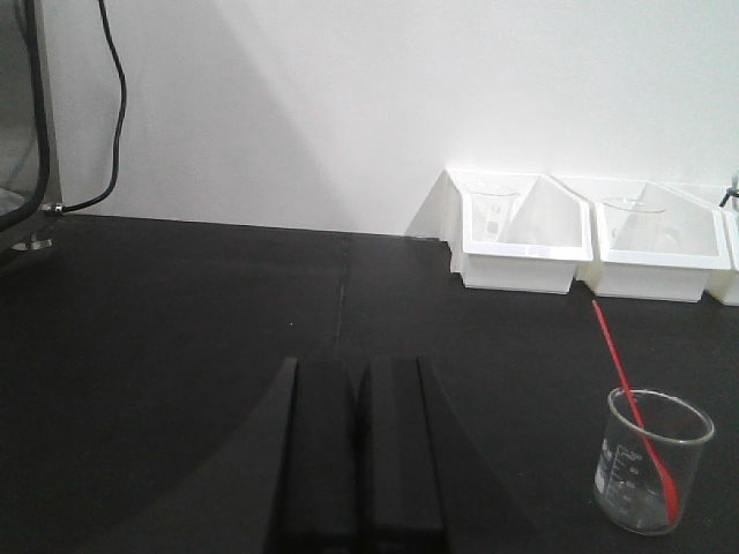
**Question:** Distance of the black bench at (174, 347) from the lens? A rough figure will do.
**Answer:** 54 cm.

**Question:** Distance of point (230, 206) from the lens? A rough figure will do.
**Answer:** 91 cm.

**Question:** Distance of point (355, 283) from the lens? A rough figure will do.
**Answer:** 71 cm.

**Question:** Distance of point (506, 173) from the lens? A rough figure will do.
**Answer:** 88 cm.

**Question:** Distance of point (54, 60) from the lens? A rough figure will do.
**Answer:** 84 cm.

